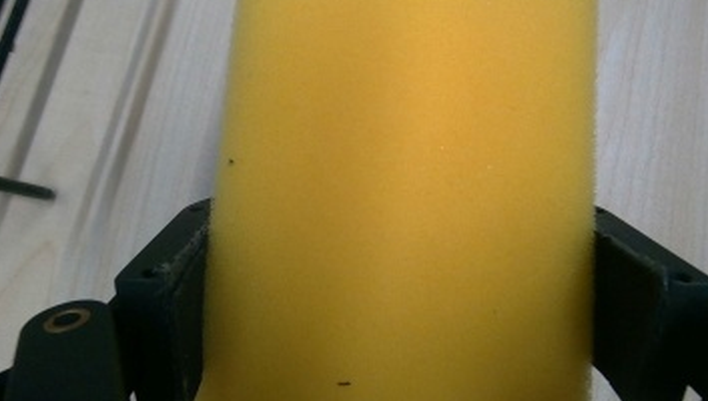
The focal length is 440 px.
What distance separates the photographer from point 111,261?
13.9 cm

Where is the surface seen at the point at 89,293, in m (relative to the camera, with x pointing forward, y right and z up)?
(0.137, -0.084, -0.030)

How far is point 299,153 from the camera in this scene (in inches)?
2.82

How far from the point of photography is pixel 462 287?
0.071 metres

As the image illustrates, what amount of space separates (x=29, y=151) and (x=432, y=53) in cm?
14.5

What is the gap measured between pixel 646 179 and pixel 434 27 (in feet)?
0.373

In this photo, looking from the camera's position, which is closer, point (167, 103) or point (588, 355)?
point (588, 355)

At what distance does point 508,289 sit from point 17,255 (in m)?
0.151

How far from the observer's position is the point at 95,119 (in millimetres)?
148

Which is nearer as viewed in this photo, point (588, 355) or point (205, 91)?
point (588, 355)

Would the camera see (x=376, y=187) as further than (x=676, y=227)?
No

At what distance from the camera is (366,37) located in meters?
0.071

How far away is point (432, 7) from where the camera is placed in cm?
7.1

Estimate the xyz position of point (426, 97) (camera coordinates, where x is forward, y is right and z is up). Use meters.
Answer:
(0.071, 0.012, 0.017)

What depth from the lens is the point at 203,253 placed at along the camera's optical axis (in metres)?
0.078

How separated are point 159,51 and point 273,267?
0.384ft

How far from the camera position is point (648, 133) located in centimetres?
14.7
